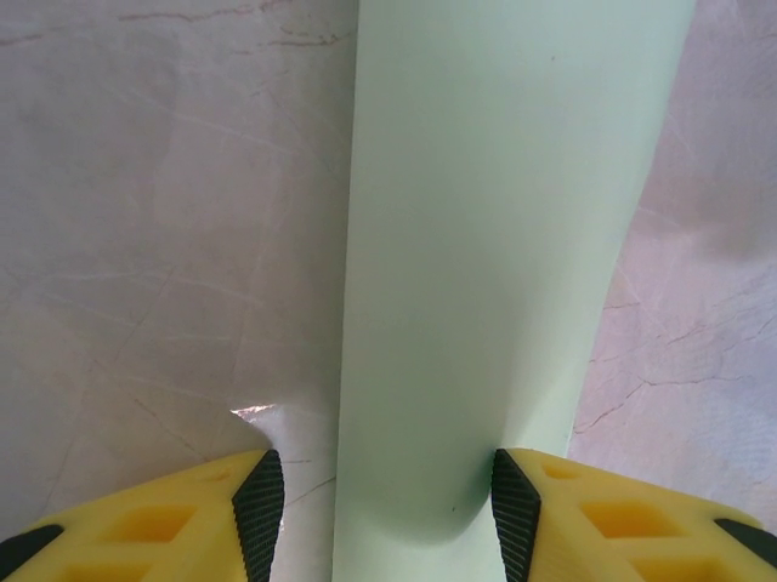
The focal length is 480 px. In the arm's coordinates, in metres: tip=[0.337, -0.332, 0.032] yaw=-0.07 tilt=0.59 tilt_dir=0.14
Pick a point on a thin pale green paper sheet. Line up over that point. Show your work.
Thin pale green paper sheet: at (508, 118)
Going straight down, the gripper lands at: (357, 444)
Gap right in the image ≈ 0.034 m
Gap up in the image ≈ 0.065 m
Image right, in the arm's axes = (cos(yaw), sin(yaw)) = (cos(-0.07), sin(-0.07)) = (0.998, -0.070)
Image up, in the arm's axes = (-sin(yaw), cos(yaw)) = (0.070, 0.998)
Move = gap right × image right + gap up × image up = 0.034 × (0.998, -0.070) + 0.065 × (0.070, 0.998) = (0.038, 0.062) m
Goal = tip + move = (0.337, -0.332) + (0.038, 0.062) = (0.375, -0.270) m
Distance to move = √(0.038² + 0.062²) = 0.073 m
Lined up before the move (within 0.02 m)? 0.073 ≥ 0.02, so no
